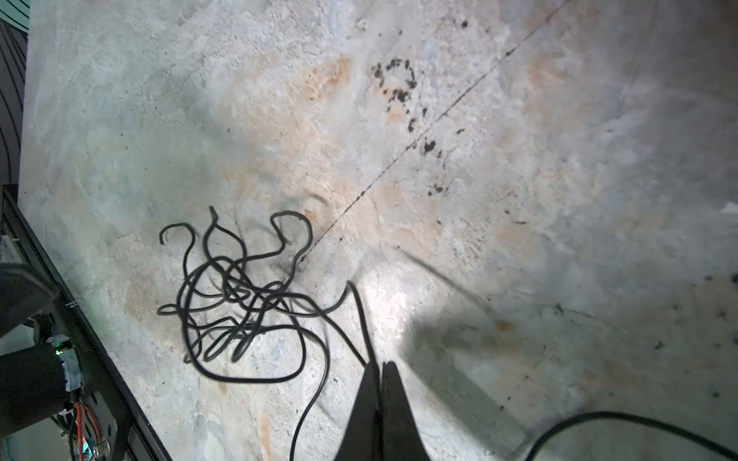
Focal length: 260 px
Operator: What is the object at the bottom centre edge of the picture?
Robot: It is the dark, pointed tip of the gripper.
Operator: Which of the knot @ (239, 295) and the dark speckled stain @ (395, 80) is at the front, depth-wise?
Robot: the dark speckled stain
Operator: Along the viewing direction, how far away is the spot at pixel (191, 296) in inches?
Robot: about 6.9 inches
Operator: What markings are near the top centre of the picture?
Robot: Black specks and blotches
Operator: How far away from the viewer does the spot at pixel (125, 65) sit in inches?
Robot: about 7.8 inches
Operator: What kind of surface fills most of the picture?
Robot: It is a worn, pale grey surface with rusty brown stains.
